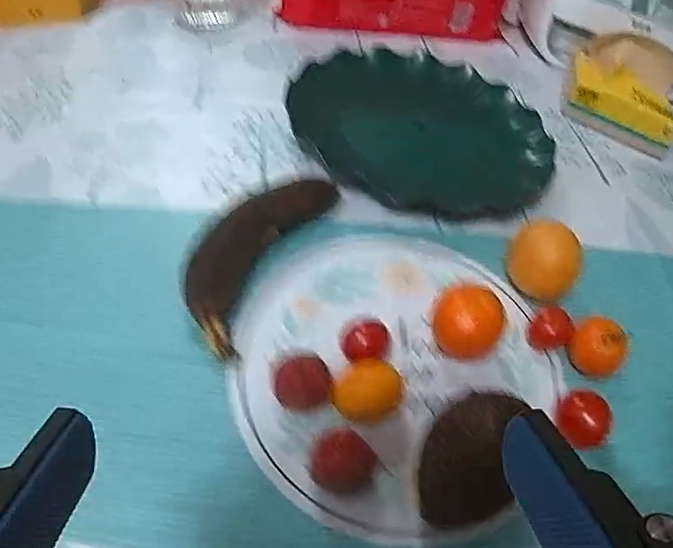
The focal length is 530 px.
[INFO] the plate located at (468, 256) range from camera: 36.5 centimetres
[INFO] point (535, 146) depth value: 44.0 centimetres
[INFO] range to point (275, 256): 34.0 centimetres
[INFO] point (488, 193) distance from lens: 40.1 centimetres
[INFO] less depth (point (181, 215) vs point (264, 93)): point (181, 215)
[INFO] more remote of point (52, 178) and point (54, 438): point (52, 178)
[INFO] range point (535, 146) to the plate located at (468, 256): 15.3 centimetres
